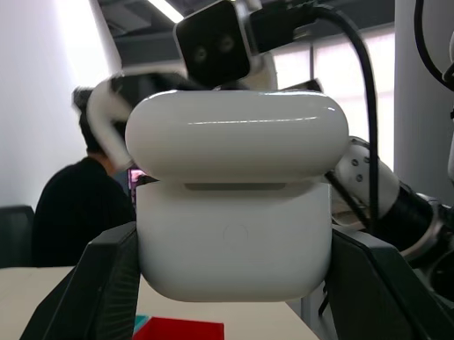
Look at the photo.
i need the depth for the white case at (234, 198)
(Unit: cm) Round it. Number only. 9
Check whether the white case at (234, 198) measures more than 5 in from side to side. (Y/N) N
